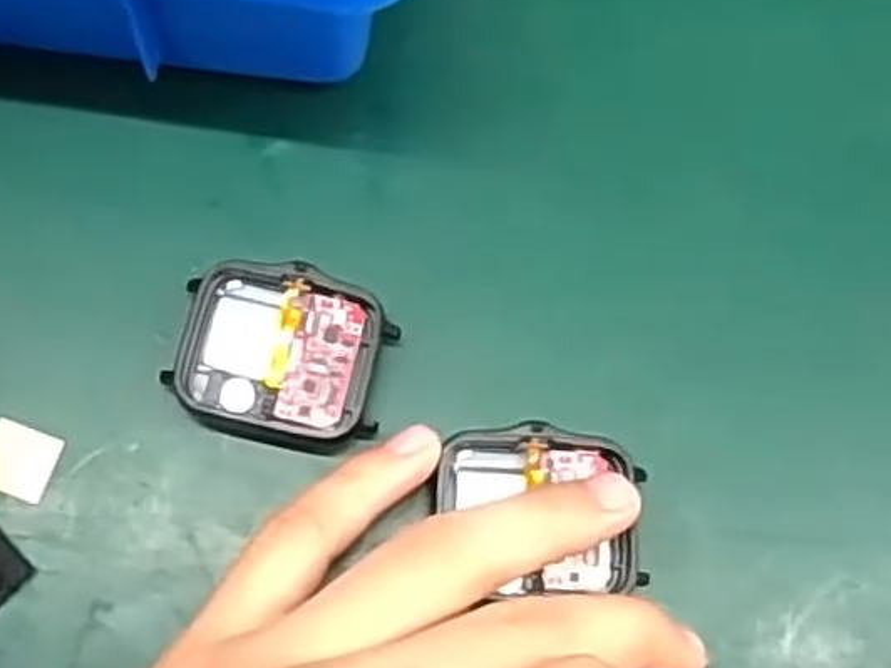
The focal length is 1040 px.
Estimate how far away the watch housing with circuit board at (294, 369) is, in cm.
23.9
